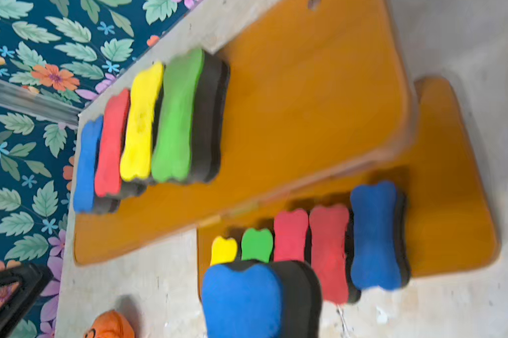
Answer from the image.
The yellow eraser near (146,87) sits 214 mm from the camera.
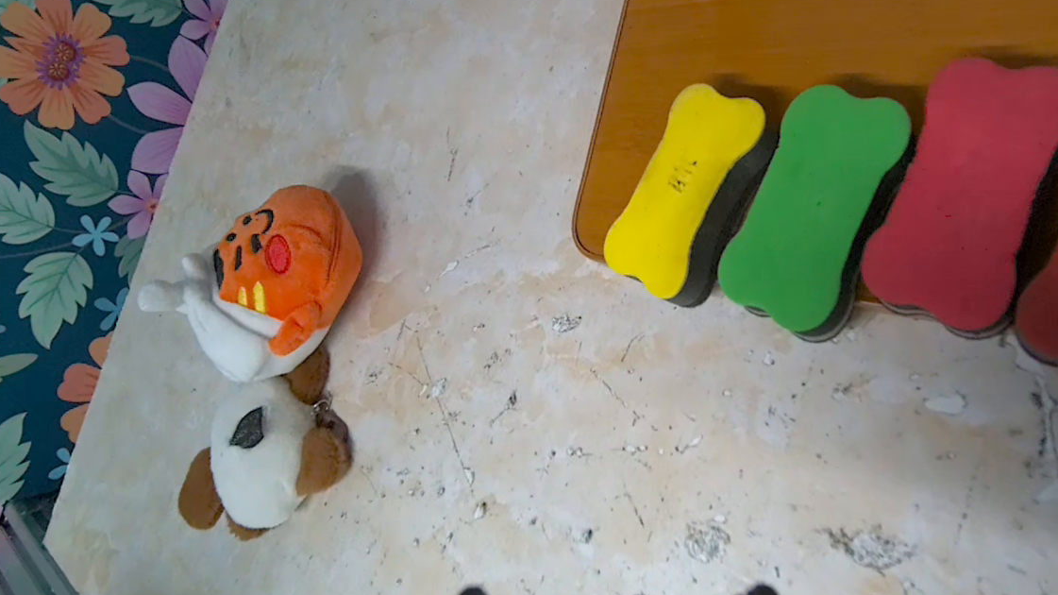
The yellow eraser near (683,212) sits 216 mm from the camera.
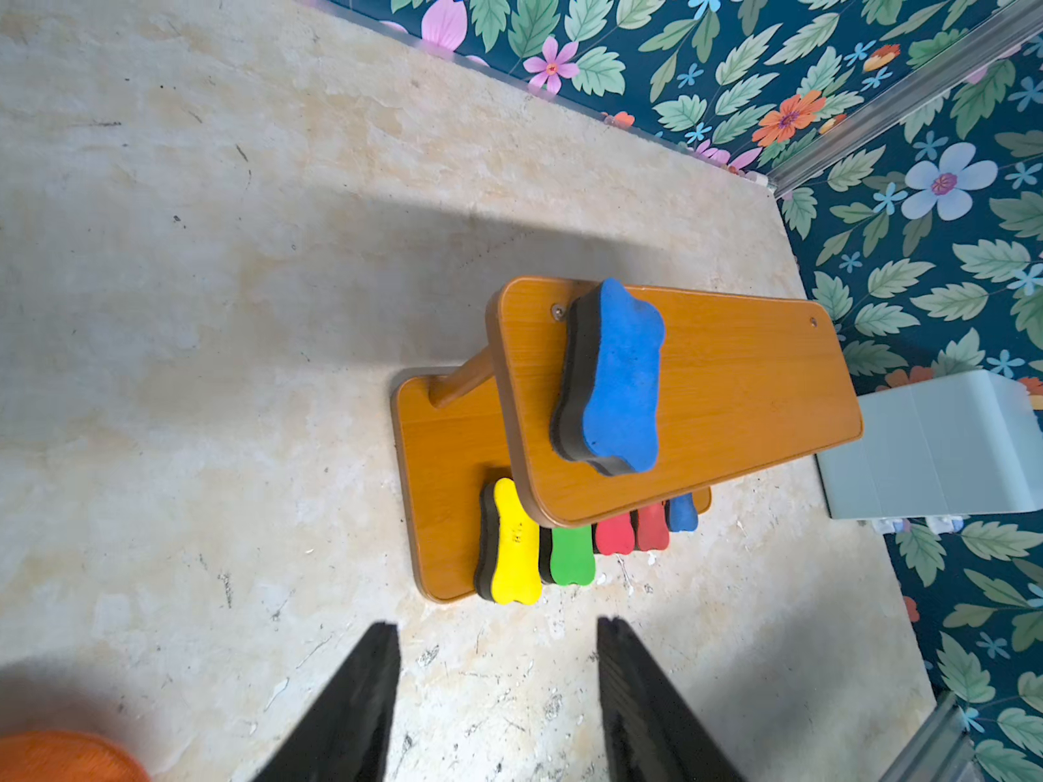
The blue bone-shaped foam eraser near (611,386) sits 166 mm from the camera.
